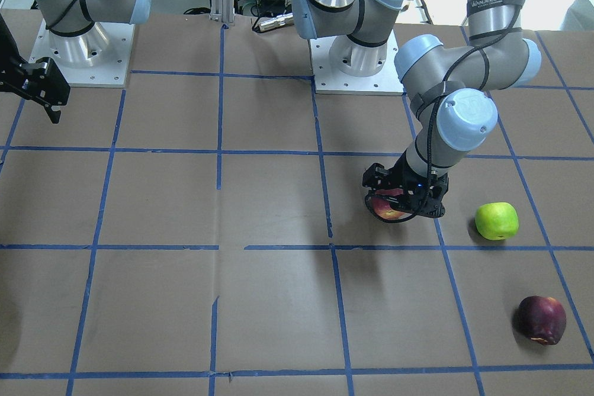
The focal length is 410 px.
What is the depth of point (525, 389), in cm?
74.5
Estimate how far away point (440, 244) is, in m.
0.875
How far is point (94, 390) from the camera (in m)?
0.712
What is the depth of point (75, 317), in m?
0.769
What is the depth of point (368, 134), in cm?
102.0
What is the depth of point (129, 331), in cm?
76.4
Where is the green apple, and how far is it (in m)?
(493, 221), 0.841 m
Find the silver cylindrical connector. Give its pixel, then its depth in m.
(283, 21), 1.178 m
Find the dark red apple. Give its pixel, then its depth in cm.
(542, 319), 74.7 cm
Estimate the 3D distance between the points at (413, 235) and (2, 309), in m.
0.832
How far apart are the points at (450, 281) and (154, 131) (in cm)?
73.2
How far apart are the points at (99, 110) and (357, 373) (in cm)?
81.8
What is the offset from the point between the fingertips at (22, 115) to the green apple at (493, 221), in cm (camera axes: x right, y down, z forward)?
80.9, 16.9, 27.5
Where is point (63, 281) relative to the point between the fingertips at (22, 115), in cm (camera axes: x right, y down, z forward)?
-5.1, 28.3, 23.6
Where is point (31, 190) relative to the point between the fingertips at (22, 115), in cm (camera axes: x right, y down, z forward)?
-16.4, 10.7, 33.3
